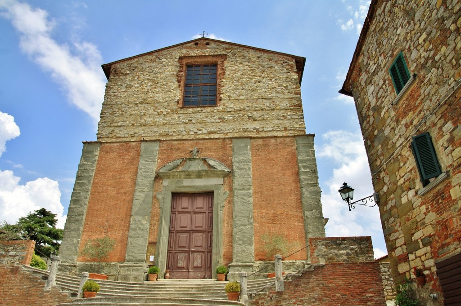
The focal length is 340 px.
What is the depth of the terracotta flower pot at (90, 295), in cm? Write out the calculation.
Edges: (83, 293), (97, 293)
Actual span ~ 32.7 cm
Apparent span = 97 - 83 = 14 px
Depth = focal length * actual span / apparent span = 340 * 32.7 / 14 = 794.1 cm
